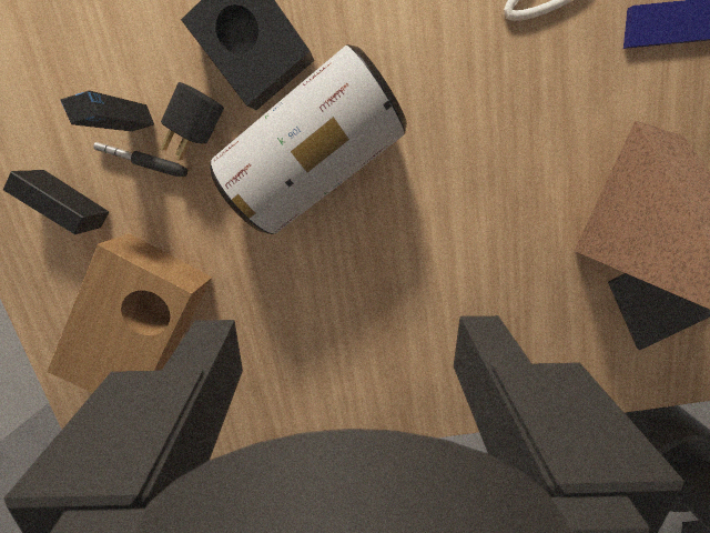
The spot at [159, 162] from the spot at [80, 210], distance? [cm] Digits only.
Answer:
6.8
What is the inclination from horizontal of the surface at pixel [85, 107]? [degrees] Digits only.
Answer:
0
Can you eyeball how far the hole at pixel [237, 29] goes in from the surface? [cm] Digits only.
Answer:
1.0
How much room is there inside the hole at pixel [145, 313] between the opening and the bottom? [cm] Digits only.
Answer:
3.3
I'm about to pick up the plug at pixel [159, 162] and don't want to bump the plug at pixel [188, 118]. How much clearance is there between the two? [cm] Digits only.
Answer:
0.8
